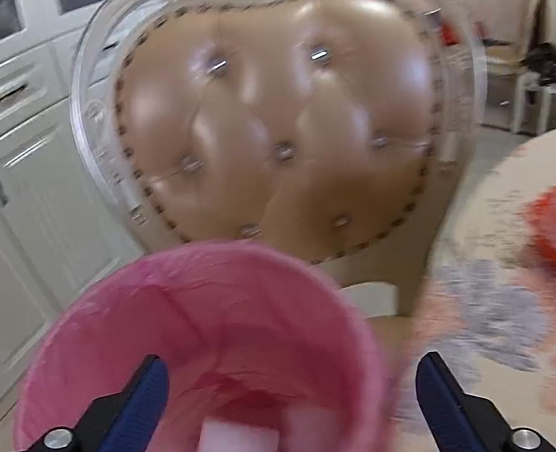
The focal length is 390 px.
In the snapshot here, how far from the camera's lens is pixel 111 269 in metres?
1.418

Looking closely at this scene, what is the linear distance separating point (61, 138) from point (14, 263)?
434 mm

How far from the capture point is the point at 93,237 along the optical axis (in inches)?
52.10

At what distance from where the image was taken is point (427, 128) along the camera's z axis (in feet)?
1.569

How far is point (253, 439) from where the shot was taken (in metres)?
0.325

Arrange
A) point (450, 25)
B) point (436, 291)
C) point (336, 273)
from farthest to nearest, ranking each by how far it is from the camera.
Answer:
1. point (336, 273)
2. point (450, 25)
3. point (436, 291)

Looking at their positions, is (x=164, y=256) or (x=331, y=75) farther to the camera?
(x=331, y=75)

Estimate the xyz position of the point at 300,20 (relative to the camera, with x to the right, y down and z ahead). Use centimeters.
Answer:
(2.5, -25.1, 42.8)

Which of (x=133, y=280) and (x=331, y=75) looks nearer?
(x=133, y=280)

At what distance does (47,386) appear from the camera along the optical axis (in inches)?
8.95

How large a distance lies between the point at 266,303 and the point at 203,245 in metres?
0.067

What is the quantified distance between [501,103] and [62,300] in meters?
2.983

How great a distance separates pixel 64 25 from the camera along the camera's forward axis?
40.27 inches

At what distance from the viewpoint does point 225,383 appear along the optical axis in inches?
14.56

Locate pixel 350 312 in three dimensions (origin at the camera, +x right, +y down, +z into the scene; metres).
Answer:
(0.042, 0.050, 0.220)

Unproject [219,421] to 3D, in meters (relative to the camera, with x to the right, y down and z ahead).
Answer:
(-0.059, 0.190, 0.345)

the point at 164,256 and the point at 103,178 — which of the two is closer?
the point at 164,256

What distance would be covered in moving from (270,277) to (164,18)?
378mm

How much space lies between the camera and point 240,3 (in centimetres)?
44.3

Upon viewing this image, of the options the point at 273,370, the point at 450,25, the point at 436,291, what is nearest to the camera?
the point at 436,291

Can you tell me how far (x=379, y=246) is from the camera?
578 mm

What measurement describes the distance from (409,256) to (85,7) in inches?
50.17

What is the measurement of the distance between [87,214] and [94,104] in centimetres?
94.1
